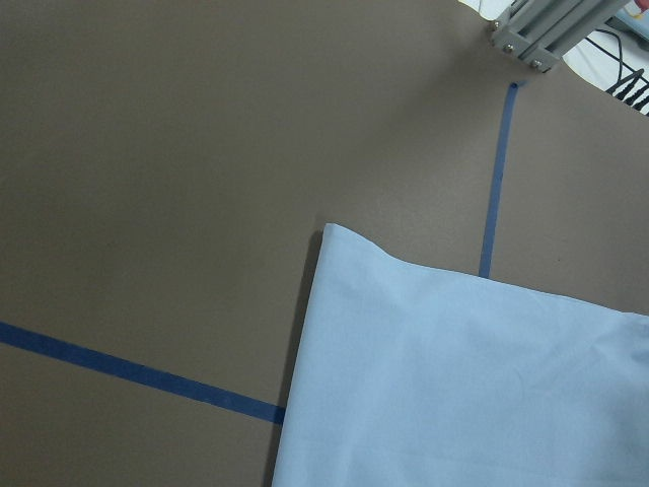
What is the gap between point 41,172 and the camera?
0.284m

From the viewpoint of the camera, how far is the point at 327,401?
0.299m

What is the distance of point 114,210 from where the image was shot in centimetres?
29.2

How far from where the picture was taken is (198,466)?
26.7cm

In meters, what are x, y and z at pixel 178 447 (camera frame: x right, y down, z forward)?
(-0.083, 0.114, 0.267)

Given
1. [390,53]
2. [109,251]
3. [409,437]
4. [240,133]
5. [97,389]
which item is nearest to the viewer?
[97,389]

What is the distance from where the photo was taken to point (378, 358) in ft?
1.053

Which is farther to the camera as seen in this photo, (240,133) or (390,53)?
(390,53)

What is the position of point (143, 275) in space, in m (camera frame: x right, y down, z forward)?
(-0.110, 0.018, 0.287)

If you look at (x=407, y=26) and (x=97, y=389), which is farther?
(x=407, y=26)

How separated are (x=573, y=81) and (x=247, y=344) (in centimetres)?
42.1

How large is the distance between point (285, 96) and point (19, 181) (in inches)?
7.33

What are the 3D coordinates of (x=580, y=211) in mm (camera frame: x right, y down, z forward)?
(234, -32, 431)

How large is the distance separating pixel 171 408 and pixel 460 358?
0.659ft

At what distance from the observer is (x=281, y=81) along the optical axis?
1.183 feet

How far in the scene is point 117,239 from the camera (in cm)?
28.8

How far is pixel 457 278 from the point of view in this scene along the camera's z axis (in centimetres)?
36.5

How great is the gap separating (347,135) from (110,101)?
169mm

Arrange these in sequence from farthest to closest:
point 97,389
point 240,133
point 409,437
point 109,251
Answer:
point 240,133
point 409,437
point 109,251
point 97,389

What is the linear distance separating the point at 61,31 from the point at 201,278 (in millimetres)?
191

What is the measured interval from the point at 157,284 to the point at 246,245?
0.062 m

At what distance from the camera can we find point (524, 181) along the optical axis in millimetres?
418

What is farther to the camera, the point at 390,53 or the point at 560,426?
the point at 390,53
